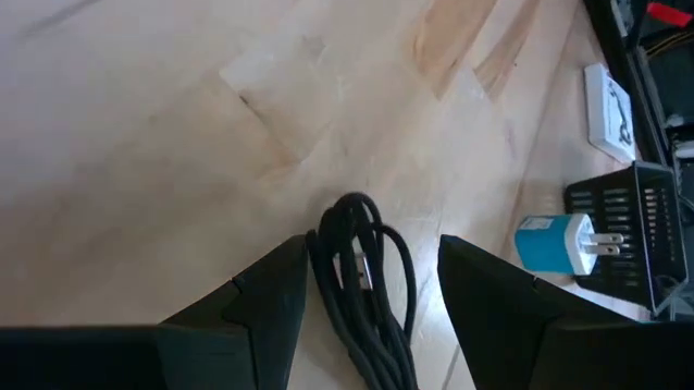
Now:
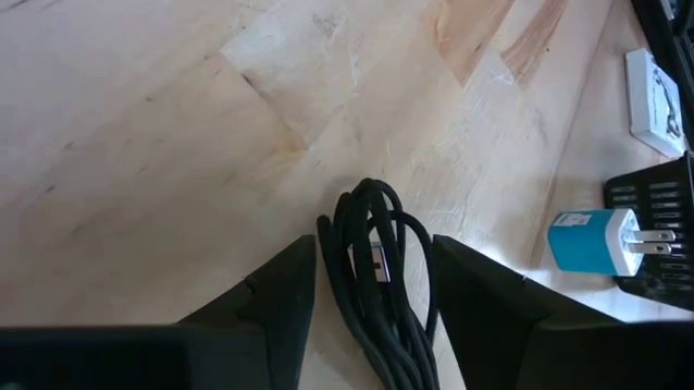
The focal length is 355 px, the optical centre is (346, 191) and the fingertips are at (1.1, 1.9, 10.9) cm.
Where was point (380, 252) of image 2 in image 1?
[362, 262]
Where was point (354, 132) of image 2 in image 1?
[340, 146]
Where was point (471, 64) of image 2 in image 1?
[447, 80]
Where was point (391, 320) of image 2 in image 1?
[373, 324]
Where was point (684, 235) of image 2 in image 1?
[631, 236]
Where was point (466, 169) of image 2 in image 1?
[442, 178]
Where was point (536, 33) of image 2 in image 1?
[505, 49]
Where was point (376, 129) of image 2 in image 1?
[361, 143]
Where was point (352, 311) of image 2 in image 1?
[339, 314]
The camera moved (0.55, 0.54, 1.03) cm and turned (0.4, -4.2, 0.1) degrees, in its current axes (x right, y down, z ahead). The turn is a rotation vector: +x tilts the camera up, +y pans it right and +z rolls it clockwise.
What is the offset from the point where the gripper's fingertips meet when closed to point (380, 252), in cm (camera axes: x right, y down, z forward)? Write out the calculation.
Same point in image 1: (362, 262)
Lens distortion: small, but the point shifts too little to triangulate reliably
Depth by eye ≈ 11.2 cm
Right of the camera = (x − centre x) × depth ÷ focal length = (380 − 346) × 11.2 ÷ 355 = 1.1 cm
Down from the camera = (y − centre y) × depth ÷ focal length = (252 − 191) × 11.2 ÷ 355 = 1.9 cm
From the fingertips = (right, down, depth) − fingertips = (1.1, 1.9, 11.2) − (1.1, 1.9, 10.9) = (0.0, 0.0, 0.3) cm
Between the fingers? yes
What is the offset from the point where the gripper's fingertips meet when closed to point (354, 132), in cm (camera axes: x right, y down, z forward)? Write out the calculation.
Same point in image 1: (340, 146)
Lens distortion: small
With the camera's turn undone = (340, 146) rotated by (-0.4, 4.2, -0.1) degrees = (366, 148)
Disparity in y = 148 − 132 = 16 px
Pixels from centre = 148 − 191 = -43 px
Depth = (focal length × move down − pixels from centre × move ahead) ÷ disparity = (355 × 0.54 − (-43) × 1.03) ÷ 16 = (191.7 − (-44.29)) ÷ 16 = 235.99 ÷ 16 = 14.7 cm
Right of the camera = (x − centre x) × depth ÷ focal length = (354 − 346) × 14.7 ÷ 355 = 0.3 cm
Down from the camera = (y − centre y) × depth ÷ focal length = (132 − 191) × 14.7 ÷ 355 = -2.4 cm
From the fingertips = (right, down, depth) − fingertips = (0.3, -2.4, 14.7) − (1.1, 1.9, 10.9) = (-0.8, -4.3, 3.8) cm
Between the fingers? no
